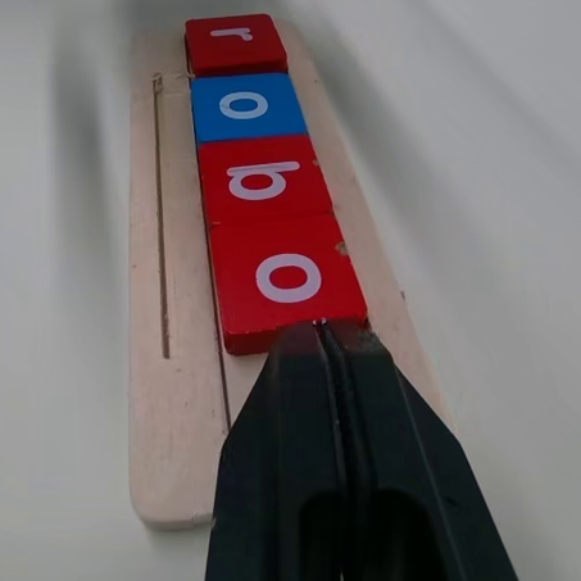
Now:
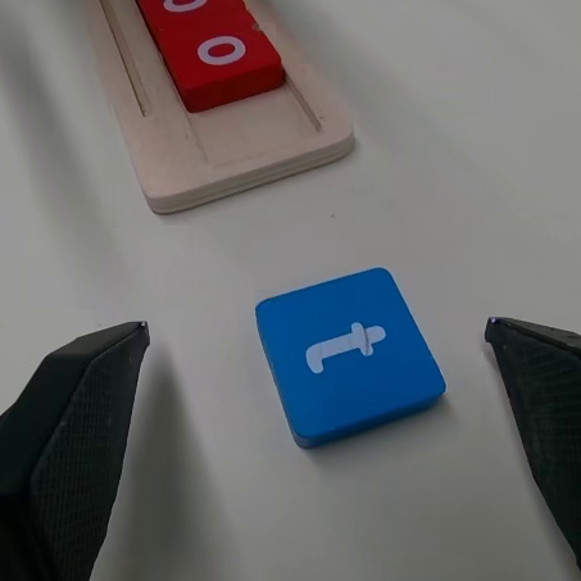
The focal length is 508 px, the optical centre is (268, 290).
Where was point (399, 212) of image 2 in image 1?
hidden
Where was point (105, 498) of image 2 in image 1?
on the gripper
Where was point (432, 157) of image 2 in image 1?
[456, 357]
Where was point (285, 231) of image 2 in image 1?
hidden
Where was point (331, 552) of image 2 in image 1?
out of view
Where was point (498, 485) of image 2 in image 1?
out of view
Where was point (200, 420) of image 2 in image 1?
out of view
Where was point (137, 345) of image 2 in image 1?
on the gripper
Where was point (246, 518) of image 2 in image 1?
out of view
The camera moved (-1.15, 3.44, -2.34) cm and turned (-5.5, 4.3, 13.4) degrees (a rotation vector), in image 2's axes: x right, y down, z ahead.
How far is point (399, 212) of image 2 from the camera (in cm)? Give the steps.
Same point in image 1: hidden, so can't triangulate
Estimated depth ≈ 14.1 cm
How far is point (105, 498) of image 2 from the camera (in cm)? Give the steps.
Same point in image 1: it moves with the camera, so can't triangulate
Estimated depth ≈ 7.9 cm
